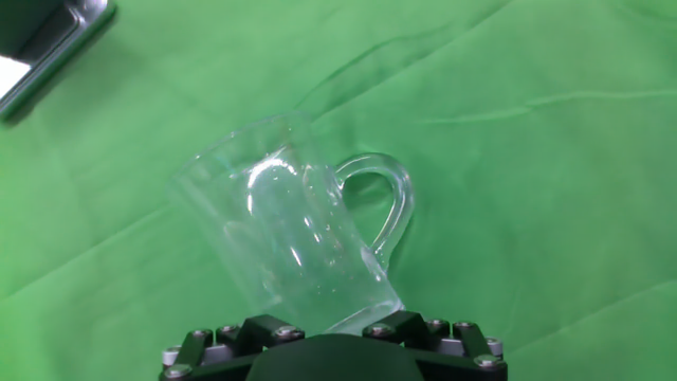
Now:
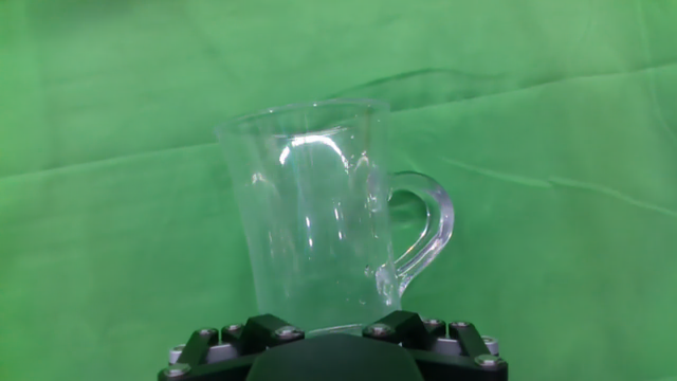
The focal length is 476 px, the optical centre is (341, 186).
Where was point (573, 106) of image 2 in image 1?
[523, 28]
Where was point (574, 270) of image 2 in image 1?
[580, 179]
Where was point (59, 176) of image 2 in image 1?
[102, 247]
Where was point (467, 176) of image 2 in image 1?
[445, 127]
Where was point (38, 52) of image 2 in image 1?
[58, 152]
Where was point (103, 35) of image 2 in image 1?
[103, 120]
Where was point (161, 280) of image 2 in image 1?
[208, 310]
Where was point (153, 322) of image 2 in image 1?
hidden
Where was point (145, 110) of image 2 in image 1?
[154, 169]
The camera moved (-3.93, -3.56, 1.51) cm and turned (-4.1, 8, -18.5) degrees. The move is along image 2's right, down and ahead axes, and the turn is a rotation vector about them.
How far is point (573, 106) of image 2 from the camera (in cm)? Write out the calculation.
Same point in image 1: (523, 28)
Lens distortion: small
Without the rotation = (523, 28) rotated by (4.1, -8, 18.5) degrees = (498, 53)
Shift in x = 498 - 573 = -75 px
Pixels from centre = 498 - 341 = 157 px
Depth = (focal length * move right - pixels from centre * move ahead) / shift = (476 * (-3.93) - 157 * 1.51) / (-75) = (-1870.68 - 237.07) / (-75) = -2107.75 / (-75) = 28.1 cm
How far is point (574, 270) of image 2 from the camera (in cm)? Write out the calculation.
Same point in image 1: (580, 179)
Lens distortion: small
Without the rotation = (580, 179) rotated by (4.1, -8, 18.5) degrees = (498, 208)
Shift in x = 498 - 574 = -76 px
Pixels from centre = 498 - 341 = 157 px
Depth = (focal length * move right - pixels from centre * move ahead) / shift = (476 * (-3.93) - 157 * 1.51) / (-76) = (-1870.68 - 237.07) / (-76) = -2107.75 / (-76) = 27.7 cm
